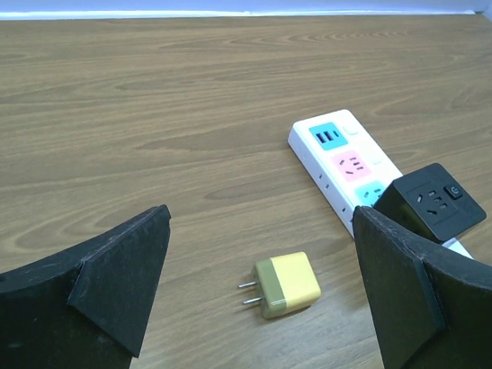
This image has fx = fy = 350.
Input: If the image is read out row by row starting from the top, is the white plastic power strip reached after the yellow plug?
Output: no
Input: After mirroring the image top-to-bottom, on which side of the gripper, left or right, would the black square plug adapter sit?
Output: right
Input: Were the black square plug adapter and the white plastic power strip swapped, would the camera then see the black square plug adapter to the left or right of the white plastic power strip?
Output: left
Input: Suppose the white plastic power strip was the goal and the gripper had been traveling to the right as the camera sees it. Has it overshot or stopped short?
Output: stopped short
